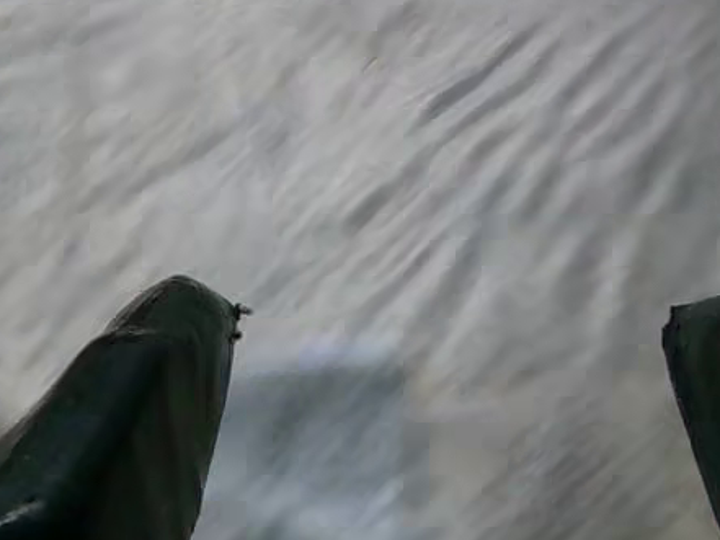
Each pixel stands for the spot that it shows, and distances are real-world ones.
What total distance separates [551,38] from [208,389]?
52.8 cm

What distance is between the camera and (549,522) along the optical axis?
0.686 feet

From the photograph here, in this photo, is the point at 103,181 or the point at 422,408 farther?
the point at 103,181

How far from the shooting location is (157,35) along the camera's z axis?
0.447m

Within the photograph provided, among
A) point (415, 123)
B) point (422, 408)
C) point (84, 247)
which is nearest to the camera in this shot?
point (422, 408)

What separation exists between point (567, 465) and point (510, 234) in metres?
0.133

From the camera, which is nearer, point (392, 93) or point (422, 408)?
point (422, 408)

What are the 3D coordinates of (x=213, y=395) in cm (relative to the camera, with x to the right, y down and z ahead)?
(-2.0, 1.7, 9.2)

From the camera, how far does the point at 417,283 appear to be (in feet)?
0.953

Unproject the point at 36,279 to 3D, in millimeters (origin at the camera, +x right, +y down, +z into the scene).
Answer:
(-124, 4, 266)

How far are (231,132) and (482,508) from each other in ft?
0.791

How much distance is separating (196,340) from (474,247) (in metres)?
0.246

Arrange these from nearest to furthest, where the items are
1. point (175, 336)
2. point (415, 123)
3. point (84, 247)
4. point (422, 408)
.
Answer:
1. point (175, 336)
2. point (422, 408)
3. point (84, 247)
4. point (415, 123)

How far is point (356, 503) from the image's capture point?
0.205 metres

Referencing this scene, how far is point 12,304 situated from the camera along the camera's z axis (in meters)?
0.256

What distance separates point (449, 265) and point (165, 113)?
181 millimetres

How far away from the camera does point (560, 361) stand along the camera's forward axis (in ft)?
0.870

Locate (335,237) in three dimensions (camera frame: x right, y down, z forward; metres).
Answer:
(-0.011, -0.015, 0.307)

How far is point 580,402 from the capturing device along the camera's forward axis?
24.9 cm

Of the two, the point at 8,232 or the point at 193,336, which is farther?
the point at 8,232

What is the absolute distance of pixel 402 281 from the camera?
29.0cm

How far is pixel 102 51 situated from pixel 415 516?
1.132 ft

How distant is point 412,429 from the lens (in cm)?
22.9
